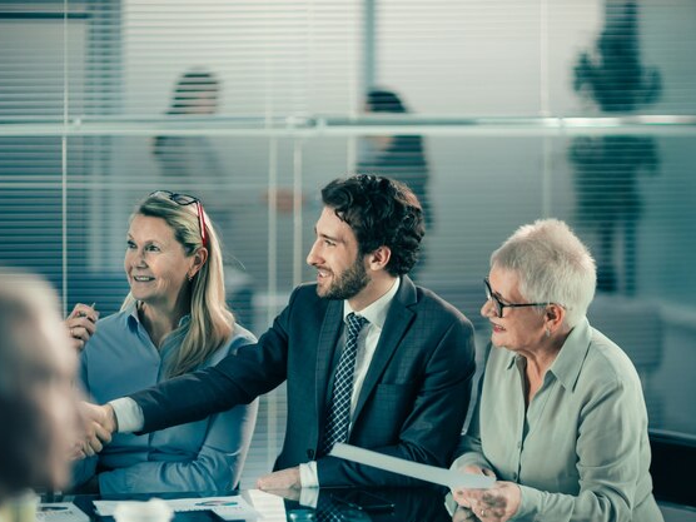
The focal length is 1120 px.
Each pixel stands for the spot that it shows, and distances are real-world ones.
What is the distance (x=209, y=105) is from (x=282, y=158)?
367mm

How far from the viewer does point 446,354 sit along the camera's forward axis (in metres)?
3.01

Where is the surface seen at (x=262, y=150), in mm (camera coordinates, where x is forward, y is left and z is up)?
(4579, 351, 450)

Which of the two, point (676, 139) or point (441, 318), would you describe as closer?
point (441, 318)

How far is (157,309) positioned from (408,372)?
789 mm

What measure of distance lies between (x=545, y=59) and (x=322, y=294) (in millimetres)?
1982

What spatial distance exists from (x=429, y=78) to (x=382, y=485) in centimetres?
229

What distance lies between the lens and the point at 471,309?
4.70m

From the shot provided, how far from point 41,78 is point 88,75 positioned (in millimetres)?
188

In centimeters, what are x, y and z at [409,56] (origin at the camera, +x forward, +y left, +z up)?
(461, -25, 84)

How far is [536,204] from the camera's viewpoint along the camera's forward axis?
4692 millimetres

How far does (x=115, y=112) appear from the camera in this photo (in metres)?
4.56

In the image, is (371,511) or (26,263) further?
(26,263)

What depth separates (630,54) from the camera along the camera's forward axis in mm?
4719

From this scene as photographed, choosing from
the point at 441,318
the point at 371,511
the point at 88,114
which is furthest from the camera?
the point at 88,114

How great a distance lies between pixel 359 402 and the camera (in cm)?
300

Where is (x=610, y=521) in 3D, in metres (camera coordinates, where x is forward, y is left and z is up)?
(2.51, -0.59, -0.58)

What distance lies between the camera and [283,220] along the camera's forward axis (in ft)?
15.1

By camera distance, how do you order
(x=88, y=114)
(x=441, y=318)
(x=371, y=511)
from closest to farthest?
(x=371, y=511)
(x=441, y=318)
(x=88, y=114)

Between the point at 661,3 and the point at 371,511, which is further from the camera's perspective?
the point at 661,3

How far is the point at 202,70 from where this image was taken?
4.58 metres

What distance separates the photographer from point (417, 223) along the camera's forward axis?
3.37 meters

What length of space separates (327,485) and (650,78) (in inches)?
107
